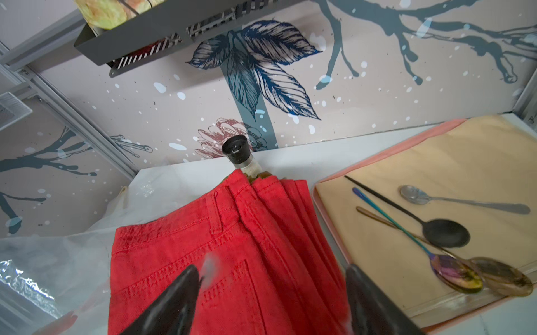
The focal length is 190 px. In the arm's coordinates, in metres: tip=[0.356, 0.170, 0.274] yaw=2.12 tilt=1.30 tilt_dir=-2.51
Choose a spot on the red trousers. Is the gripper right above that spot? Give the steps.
Red trousers: pixel (275, 290)
Where the gripper would land: (302, 318)
Error right in the picture: about -0.020 m
Error up in the picture: about 0.018 m
Picture right, in the arm's axes = (cos(yaw), sin(yaw)) = (cos(2.12), sin(2.12)) = (-0.522, 0.853)
Picture up, in the arm's axes = (-sin(yaw), cos(yaw)) = (-0.853, -0.522)
Move = error right * picture right + error up * picture up = -0.020 * (-0.522, 0.853) + 0.018 * (-0.853, -0.522) = (-0.005, -0.026) m
Goal = tip + move = (0.356, 0.170) + (-0.005, -0.026) = (0.351, 0.144) m
Distance to move = sqrt((-0.005)^2 + (-0.026)^2) = 0.026 m
Lined up (within 0.02 m)? 0.026 >= 0.02, so no
